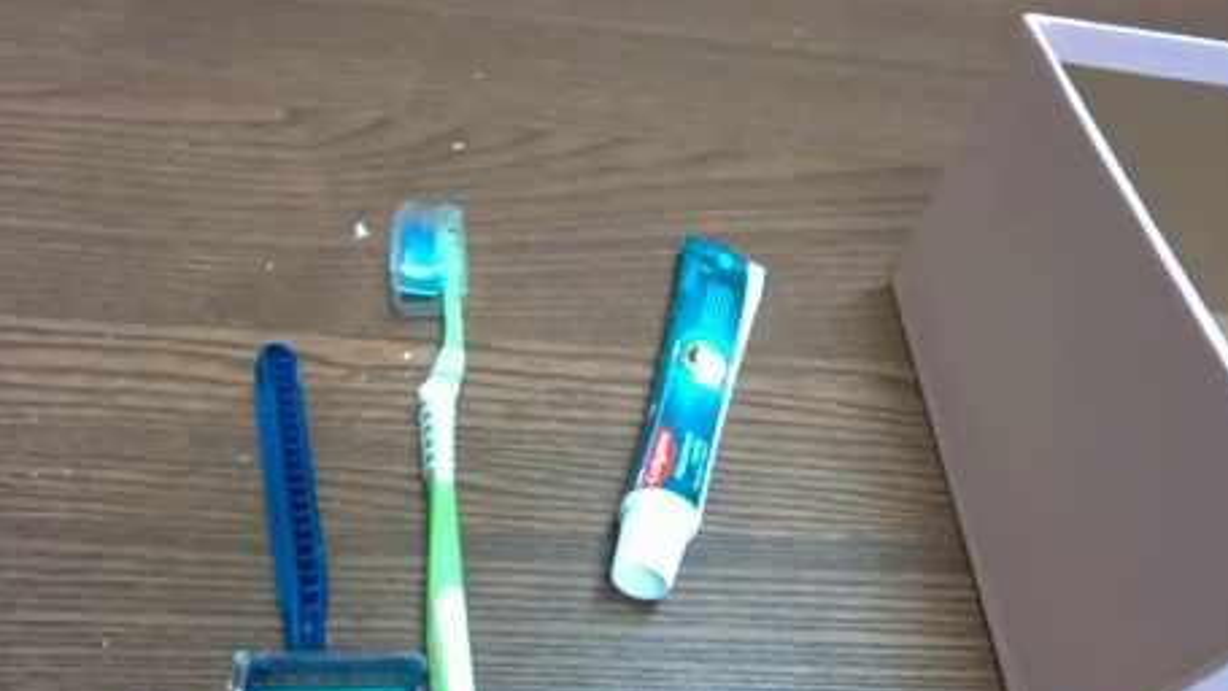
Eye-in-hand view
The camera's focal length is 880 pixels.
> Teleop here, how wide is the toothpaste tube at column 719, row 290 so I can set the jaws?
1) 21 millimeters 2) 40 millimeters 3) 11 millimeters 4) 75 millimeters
1) 21 millimeters
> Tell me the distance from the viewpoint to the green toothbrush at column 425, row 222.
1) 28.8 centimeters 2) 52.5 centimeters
1) 28.8 centimeters
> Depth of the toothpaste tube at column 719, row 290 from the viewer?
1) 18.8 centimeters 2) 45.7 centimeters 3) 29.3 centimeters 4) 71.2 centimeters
3) 29.3 centimeters
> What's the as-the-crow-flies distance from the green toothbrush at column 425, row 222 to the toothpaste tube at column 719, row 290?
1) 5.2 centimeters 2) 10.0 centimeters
2) 10.0 centimeters
